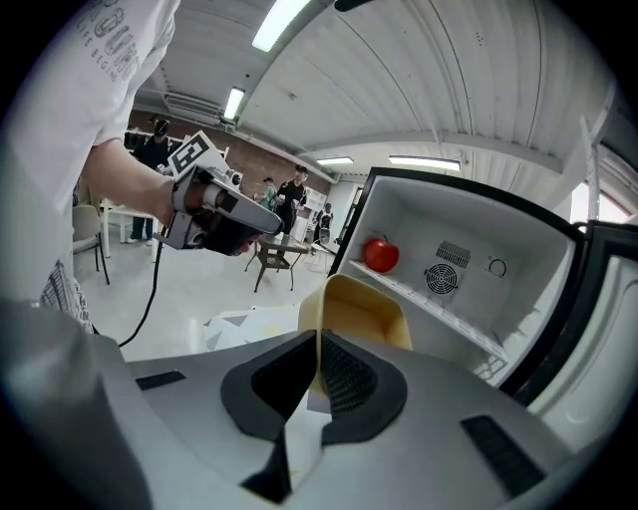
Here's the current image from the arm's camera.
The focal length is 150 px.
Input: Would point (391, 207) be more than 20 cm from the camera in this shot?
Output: Yes
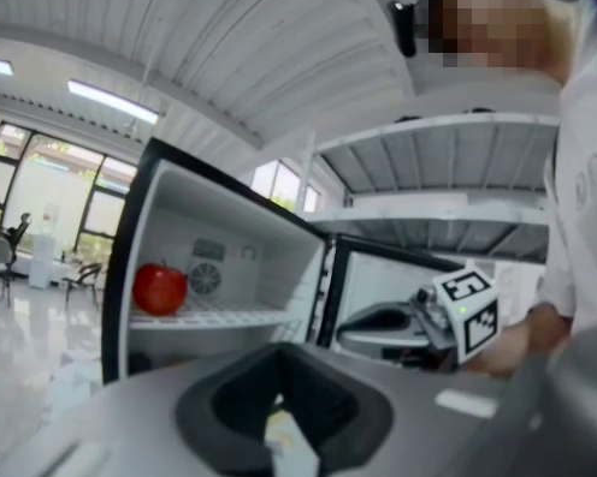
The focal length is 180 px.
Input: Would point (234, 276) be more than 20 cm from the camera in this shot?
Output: Yes
